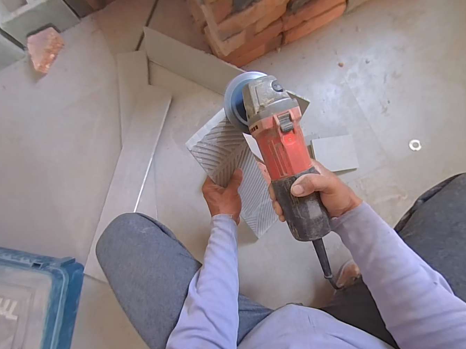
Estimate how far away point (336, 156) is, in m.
0.623
